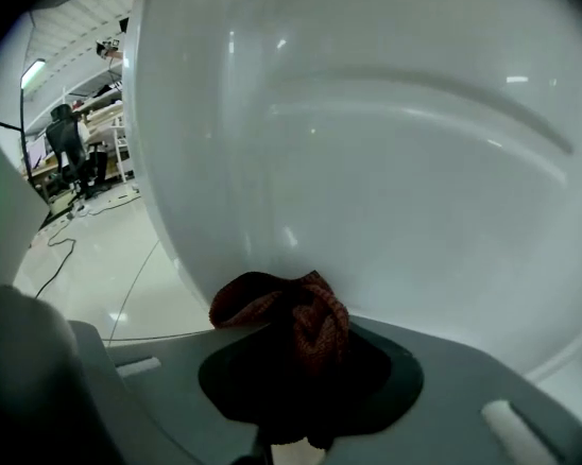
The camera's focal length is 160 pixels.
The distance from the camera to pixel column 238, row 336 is 2.8 inches.
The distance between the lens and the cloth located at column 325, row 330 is 3.1 inches.
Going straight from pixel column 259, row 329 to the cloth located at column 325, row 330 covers 1.4 inches.
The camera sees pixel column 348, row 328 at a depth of 2.9 inches.
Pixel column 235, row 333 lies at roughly 2.9 inches from the camera.
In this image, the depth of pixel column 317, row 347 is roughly 3.0 inches.
